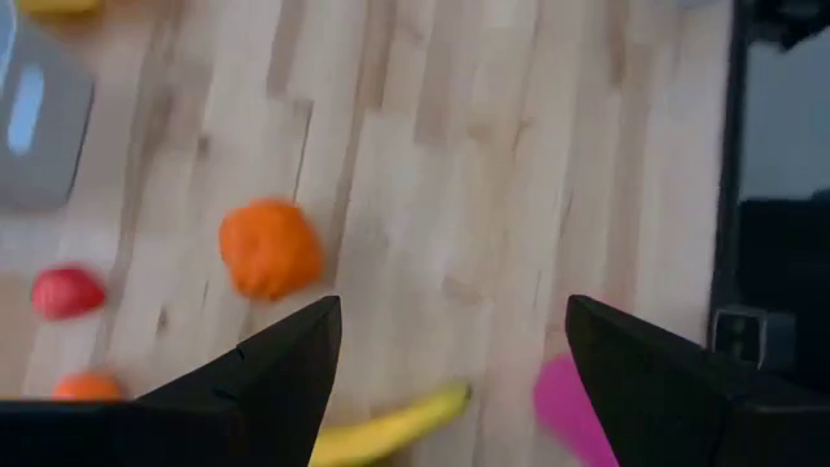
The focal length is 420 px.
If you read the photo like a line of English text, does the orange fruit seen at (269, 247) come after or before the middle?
Before
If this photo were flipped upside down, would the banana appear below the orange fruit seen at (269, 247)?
No
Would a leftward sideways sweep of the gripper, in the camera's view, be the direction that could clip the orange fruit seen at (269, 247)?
Yes
